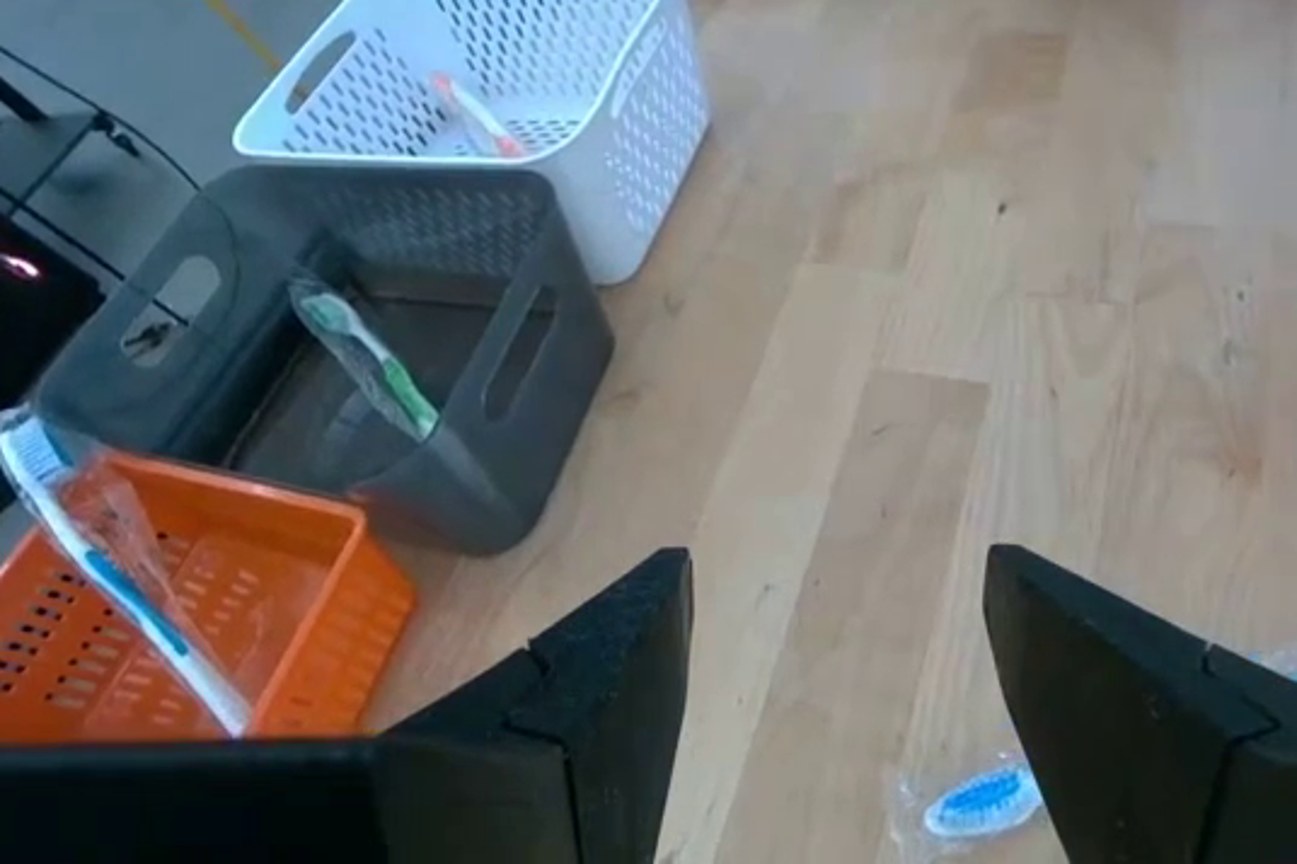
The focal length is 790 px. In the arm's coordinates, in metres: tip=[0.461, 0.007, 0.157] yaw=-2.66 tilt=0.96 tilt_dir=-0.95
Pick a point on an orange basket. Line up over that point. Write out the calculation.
Orange basket: pixel (279, 574)
Where the gripper would land: (897, 783)
Error right in the picture ≈ -0.249 m
Error up in the picture ≈ 0.089 m
Picture right, in the arm's axes = (cos(yaw), sin(yaw)) = (cos(-2.66), sin(-2.66)) = (-0.886, -0.463)
Picture up, in the arm's axes = (-sin(yaw), cos(yaw)) = (0.463, -0.886)
Move = error right · picture right + error up · picture up = -0.249 · (-0.886, -0.463) + 0.089 · (0.463, -0.886) = (0.262, 0.036) m
Goal = tip + move = (0.461, 0.007) + (0.262, 0.036) = (0.723, 0.043) m
Length of the move = √(0.262² + 0.036²) = 0.264 m
Lined up before moving (within 0.02 m)? 0.264 ≥ 0.02, so no
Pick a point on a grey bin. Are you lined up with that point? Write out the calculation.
Grey bin: pixel (214, 390)
Where the gripper would land: (897, 783)
Error right in the picture ≈ -0.300 m
Error up in the picture ≈ 0.177 m
Picture right, in the arm's axes = (cos(yaw), sin(yaw)) = (cos(-2.66), sin(-2.66)) = (-0.886, -0.463)
Picture up, in the arm's axes = (-sin(yaw), cos(yaw)) = (0.463, -0.886)
Move = error right · picture right + error up · picture up = -0.300 · (-0.886, -0.463) + 0.177 · (0.463, -0.886) = (0.348, -0.018) m
Goal = tip + move = (0.461, 0.007) + (0.348, -0.018) = (0.809, -0.011) m
Length of the move = √(0.348² + (-0.018)²) = 0.348 m
Lined up (within 0.02 m)? 0.348 ≥ 0.02, so no
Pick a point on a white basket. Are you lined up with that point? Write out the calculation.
White basket: pixel (579, 64)
Where the gripper would land: (897, 783)
Error right in the picture ≈ -0.134 m
Error up in the picture ≈ 0.363 m
Picture right, in the arm's axes = (cos(yaw), sin(yaw)) = (cos(-2.66), sin(-2.66)) = (-0.886, -0.463)
Picture up, in the arm's axes = (-sin(yaw), cos(yaw)) = (0.463, -0.886)
Move = error right · picture right + error up · picture up = -0.134 · (-0.886, -0.463) + 0.363 · (0.463, -0.886) = (0.287, -0.260) m
Goal = tip + move = (0.461, 0.007) + (0.287, -0.260) = (0.748, -0.253) m
Length of the move = √(0.287² + (-0.260)²) = 0.387 m
Lined up (within 0.02 m)? 0.387 ≥ 0.02, so no
